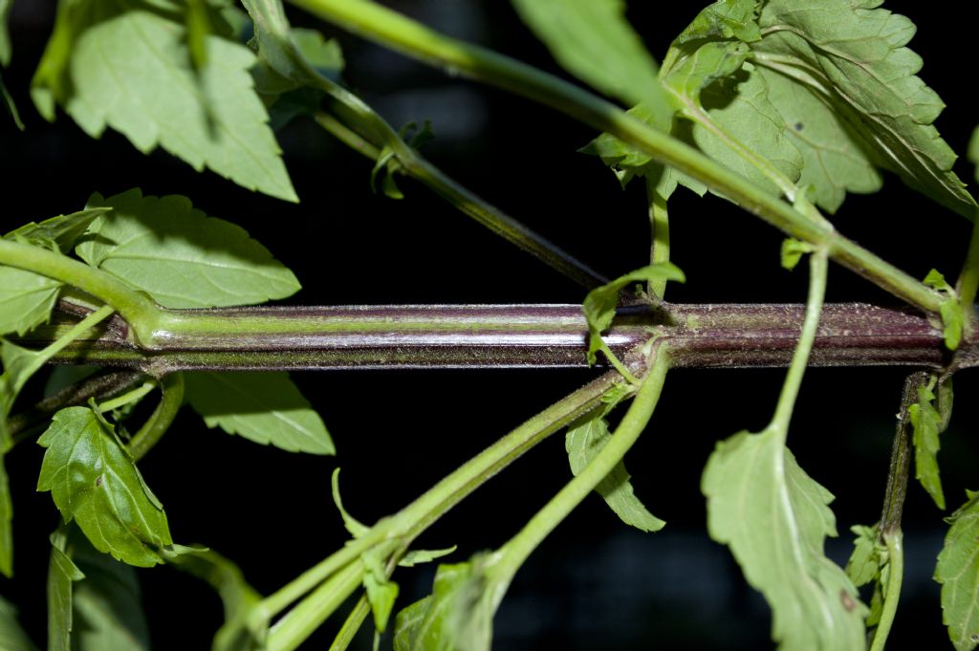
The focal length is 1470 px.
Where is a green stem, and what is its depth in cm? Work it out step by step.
Pixel: (447, 489)
Endpoints: (266, 610), (618, 375)
Apparent span = sqrt((618 - 266)**2 + (610 - 375)**2) = 423 px
True span ~ 5.3 cm
Depth = focal length * true span / apparent span = 1470 * 5.3 / 423 = 18.4 cm
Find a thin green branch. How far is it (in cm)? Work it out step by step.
Pixel: (587, 474)
Endpoints: (499, 596), (667, 349)
Apparent span = sqrt((667 - 499)**2 + (596 - 349)**2) = 299 px
True span ~ 3.6 cm
Depth = focal length * true span / apparent span = 1470 * 3.6 / 299 = 17.7 cm
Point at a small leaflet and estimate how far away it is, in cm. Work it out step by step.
Pixel: (181, 252)
Endpoints: (91, 226), (296, 290)
Apparent span = sqrt((296 - 91)**2 + (290 - 226)**2) = 215 px
True span ~ 3.1 cm
Depth = focal length * true span / apparent span = 1470 * 3.1 / 215 = 21.2 cm
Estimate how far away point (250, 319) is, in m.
0.199
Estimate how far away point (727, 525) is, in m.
0.171
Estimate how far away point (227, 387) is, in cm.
22.9
